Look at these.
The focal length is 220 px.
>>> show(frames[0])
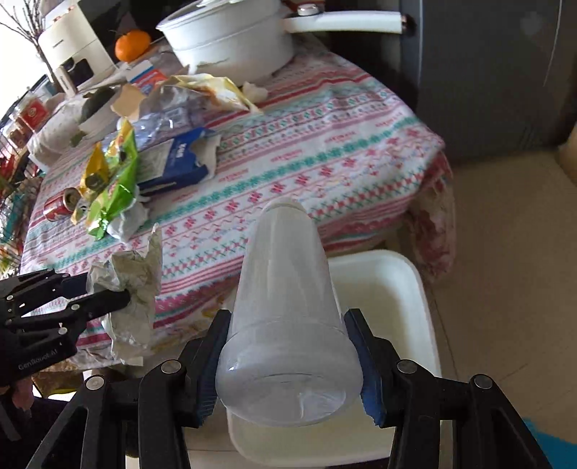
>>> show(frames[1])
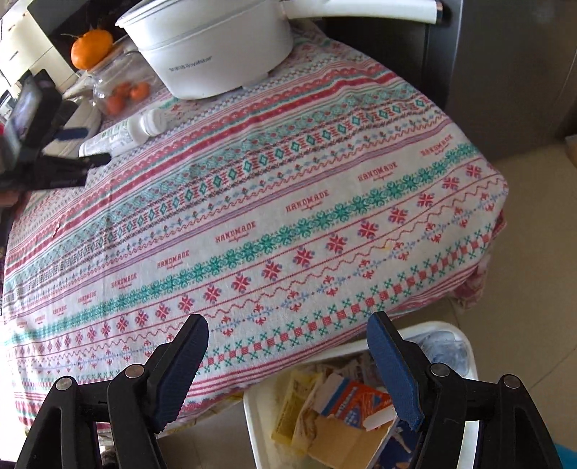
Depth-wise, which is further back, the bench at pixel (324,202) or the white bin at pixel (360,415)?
The white bin
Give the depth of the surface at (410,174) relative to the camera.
20.9 cm
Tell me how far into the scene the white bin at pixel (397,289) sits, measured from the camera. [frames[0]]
29.4 cm
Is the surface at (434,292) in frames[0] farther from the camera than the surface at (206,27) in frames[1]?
Yes
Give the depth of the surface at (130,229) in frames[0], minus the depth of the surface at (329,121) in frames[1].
4.8 cm
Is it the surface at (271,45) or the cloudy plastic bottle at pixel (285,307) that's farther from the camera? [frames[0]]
The surface at (271,45)
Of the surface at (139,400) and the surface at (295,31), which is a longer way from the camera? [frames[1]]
The surface at (295,31)
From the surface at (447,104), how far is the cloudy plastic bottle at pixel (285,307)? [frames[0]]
52.5 cm
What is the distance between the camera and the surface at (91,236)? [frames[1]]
28.5 cm
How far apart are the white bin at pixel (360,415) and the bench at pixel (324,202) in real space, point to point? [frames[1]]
28.6 cm
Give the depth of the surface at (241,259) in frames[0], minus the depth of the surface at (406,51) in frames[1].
-7.6 cm
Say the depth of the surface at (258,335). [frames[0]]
8.0 cm
